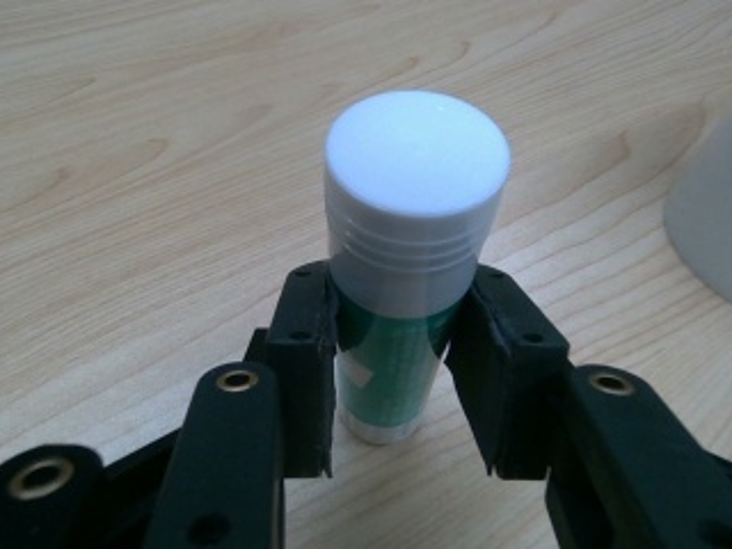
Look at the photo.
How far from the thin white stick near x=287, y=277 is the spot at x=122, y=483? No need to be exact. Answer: I can't answer that: there isn't a thin white stick in the photo.
How far apart, point to point, are the spot at x=122, y=323 and the spot at x=714, y=72? No need to be exact. Answer: approx. 30 centimetres
